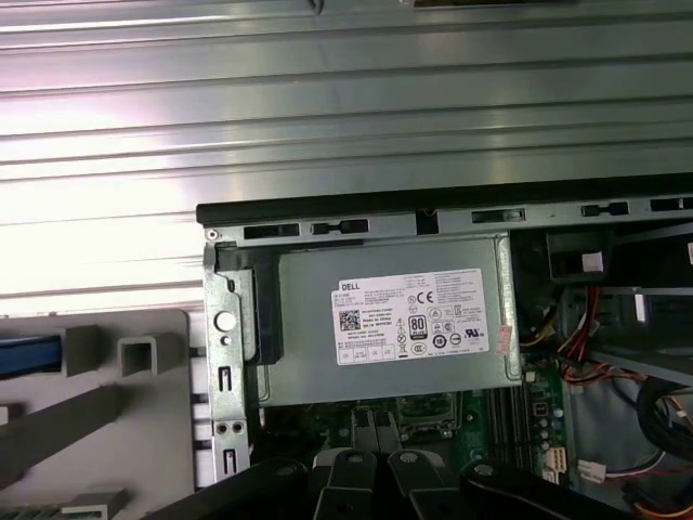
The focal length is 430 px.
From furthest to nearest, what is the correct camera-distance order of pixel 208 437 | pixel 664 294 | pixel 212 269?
1. pixel 208 437
2. pixel 664 294
3. pixel 212 269

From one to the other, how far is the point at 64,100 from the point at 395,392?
0.384m

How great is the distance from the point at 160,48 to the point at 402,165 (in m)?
0.242

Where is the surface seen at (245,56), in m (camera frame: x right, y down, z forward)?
(-0.091, -0.188, 0.383)

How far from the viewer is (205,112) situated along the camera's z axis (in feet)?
1.247

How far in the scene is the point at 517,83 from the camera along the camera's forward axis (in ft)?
1.273

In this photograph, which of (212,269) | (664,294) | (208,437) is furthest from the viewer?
(208,437)

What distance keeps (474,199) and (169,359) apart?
27.0 centimetres

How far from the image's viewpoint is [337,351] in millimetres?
216

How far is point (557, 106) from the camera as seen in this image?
38.8 centimetres

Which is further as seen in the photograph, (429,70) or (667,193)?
(429,70)

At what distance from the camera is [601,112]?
38.9 cm

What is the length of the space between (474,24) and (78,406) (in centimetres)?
45.8

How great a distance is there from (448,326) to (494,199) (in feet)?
0.221

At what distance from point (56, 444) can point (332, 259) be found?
0.231m

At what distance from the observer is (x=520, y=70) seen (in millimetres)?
389

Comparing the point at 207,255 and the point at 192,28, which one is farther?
the point at 192,28

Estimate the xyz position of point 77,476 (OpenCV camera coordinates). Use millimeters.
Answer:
(-226, 176, 355)

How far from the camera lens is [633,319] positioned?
36.9 centimetres

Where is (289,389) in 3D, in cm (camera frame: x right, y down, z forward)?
(-2.9, 6.2, 21.4)

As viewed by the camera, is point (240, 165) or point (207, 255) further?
point (240, 165)

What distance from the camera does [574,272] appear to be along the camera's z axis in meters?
0.224

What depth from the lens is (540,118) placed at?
1.270 ft
